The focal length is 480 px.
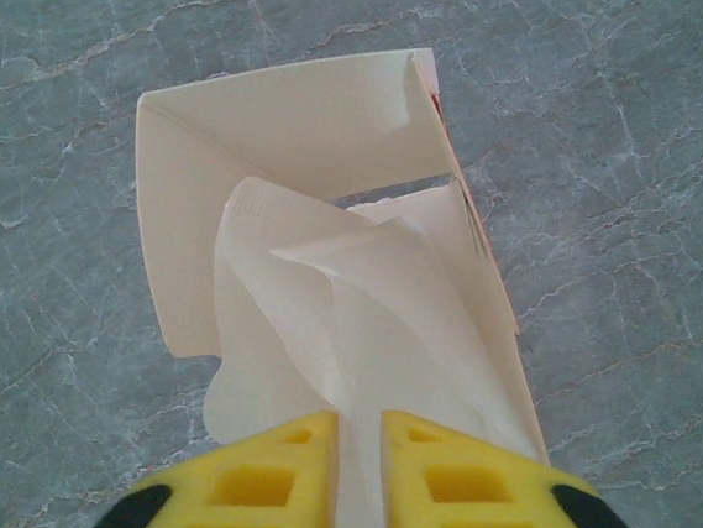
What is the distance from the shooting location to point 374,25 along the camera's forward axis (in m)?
0.216

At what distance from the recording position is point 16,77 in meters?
0.232

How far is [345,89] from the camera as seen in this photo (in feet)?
0.297

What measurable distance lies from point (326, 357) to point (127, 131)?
175 millimetres

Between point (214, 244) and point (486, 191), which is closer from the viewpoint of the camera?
point (214, 244)

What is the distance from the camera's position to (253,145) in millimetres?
99

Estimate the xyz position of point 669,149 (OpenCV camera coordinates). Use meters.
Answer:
(0.134, -0.048, 0.198)

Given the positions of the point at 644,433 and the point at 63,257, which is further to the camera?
the point at 63,257

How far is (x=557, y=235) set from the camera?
20.0 cm

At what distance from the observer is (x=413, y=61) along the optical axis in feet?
0.282

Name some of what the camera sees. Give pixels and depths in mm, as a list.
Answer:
- white coffee filter (330, 317): 104 mm

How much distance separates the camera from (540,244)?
0.657 feet

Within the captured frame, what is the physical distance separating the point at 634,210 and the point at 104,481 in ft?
0.827

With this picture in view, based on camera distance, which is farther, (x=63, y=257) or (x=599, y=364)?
(x=63, y=257)

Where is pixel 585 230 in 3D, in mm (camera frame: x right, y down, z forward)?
(97, -14, 199)

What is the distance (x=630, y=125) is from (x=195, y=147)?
187 mm

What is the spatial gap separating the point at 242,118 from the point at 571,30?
18.0cm

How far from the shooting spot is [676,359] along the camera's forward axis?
191mm
